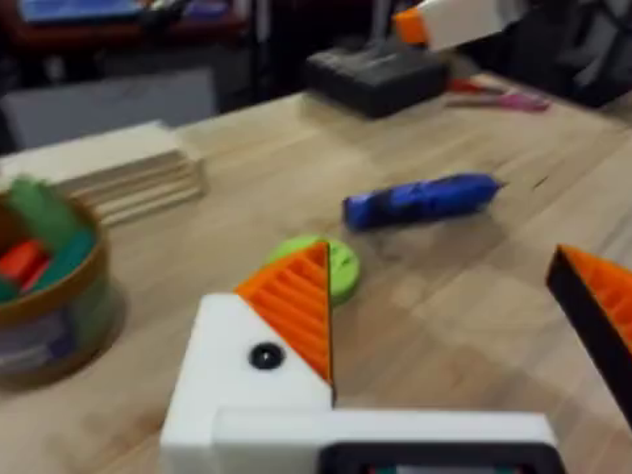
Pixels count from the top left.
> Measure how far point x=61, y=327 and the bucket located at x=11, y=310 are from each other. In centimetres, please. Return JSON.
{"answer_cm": 3.9}
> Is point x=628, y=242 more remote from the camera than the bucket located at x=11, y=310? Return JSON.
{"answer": true}
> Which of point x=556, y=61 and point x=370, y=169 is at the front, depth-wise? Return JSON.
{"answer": "point x=370, y=169"}
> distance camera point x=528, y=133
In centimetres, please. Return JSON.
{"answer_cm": 78.9}
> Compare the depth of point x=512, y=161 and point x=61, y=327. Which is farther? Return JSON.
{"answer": "point x=512, y=161"}
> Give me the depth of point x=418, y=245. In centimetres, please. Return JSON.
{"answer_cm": 53.2}
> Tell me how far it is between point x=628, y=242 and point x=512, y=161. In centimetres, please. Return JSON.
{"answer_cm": 20.3}
